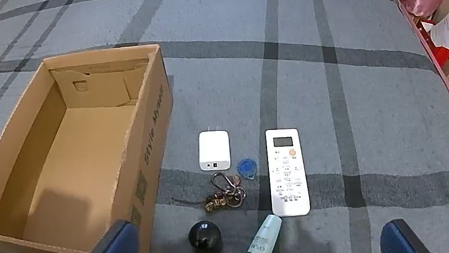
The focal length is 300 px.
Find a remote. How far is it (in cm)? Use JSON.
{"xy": [290, 195], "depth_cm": 36.9}
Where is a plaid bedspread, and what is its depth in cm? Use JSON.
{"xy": [271, 39], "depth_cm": 58.9}
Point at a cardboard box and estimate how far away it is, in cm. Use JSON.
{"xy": [74, 162], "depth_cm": 39.9}
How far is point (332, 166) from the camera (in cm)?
41.3
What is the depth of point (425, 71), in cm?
54.4
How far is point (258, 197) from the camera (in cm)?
38.4
